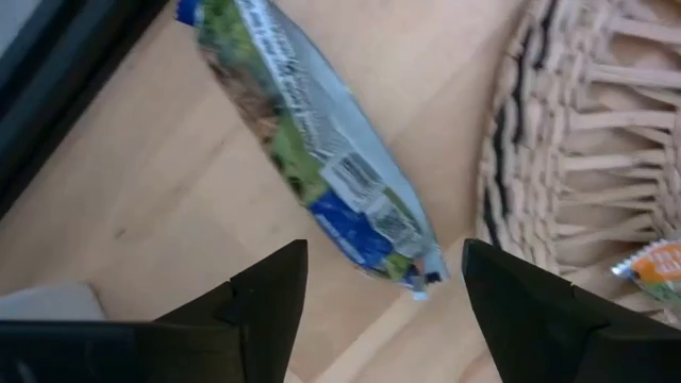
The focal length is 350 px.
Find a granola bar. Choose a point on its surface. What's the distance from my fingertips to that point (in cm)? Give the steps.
Where the fingertips would meet: pixel (375, 254), depth ≈ 11.0 cm
Granola bar: pixel (318, 160), depth ≈ 11.6 cm
Ahead = object depth - fingertip depth = 11.6 - 11.0 = 0.6 cm
Right of the fingertips ≈ -1.8 cm
Down from the fingertips ≈ -3.1 cm
Straight-line distance = √(ahead² + right² + down²) = √(0.6² + (-1.8)² + (-3.1)²) = 3.6 cm
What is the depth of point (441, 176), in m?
0.14
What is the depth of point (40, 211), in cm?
14.0
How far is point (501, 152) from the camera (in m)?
0.13
